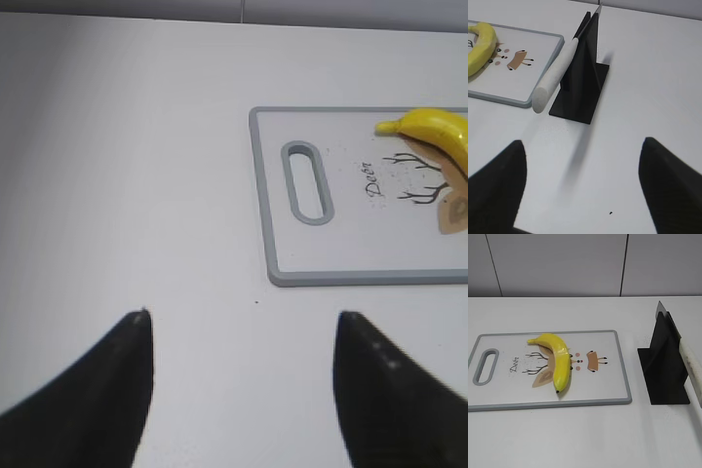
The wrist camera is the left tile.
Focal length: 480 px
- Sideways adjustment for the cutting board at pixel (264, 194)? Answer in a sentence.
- The horizontal offset in the image from the tool tip to the cutting board at pixel (264, 194) is 0.9 inches to the right.
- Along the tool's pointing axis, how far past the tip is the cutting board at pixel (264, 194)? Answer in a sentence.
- The forward offset of the cutting board at pixel (264, 194) from the gripper's fingertips along the approach axis is 13.1 inches.
